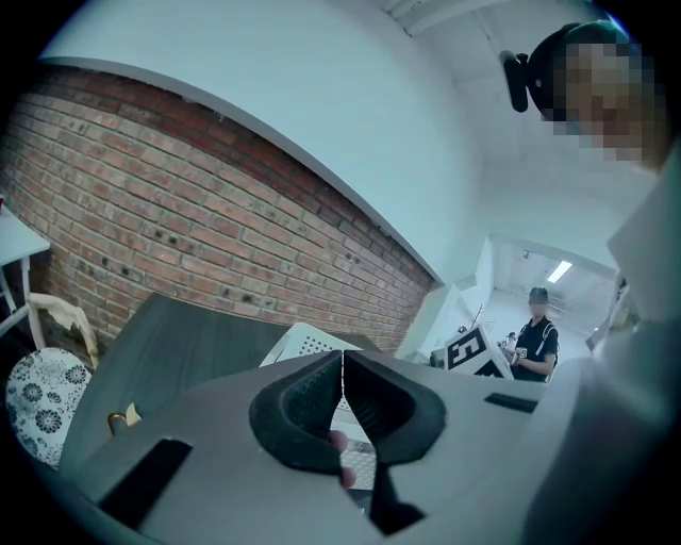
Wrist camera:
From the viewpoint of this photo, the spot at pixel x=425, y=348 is 142.9 cm away.
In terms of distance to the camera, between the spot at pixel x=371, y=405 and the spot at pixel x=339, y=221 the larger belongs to the spot at pixel x=339, y=221.
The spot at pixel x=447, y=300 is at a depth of 140.0 cm.
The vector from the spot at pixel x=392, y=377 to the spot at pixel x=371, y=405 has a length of 2.5 cm.
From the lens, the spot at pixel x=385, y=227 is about 81.5 cm away.
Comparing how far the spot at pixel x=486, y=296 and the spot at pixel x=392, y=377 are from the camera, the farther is the spot at pixel x=486, y=296.
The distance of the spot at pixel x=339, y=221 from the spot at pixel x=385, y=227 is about 24.8 cm.
